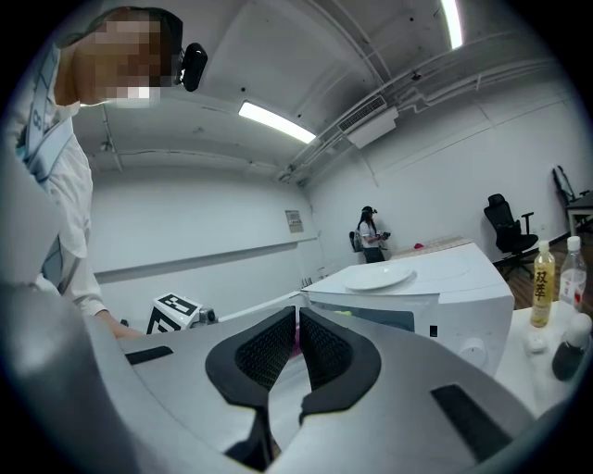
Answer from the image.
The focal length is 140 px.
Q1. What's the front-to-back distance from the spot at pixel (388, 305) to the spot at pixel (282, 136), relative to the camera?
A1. 6.9 feet.

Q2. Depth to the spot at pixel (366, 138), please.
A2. 7.1 feet.

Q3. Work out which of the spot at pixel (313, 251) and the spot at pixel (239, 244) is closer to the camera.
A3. The spot at pixel (239, 244).

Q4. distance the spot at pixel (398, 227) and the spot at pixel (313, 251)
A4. 6.5 feet.

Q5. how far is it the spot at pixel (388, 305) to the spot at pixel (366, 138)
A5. 9.9 feet.

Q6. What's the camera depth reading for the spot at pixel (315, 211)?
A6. 11.8 feet.

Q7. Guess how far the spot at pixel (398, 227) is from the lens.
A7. 7.6 feet.

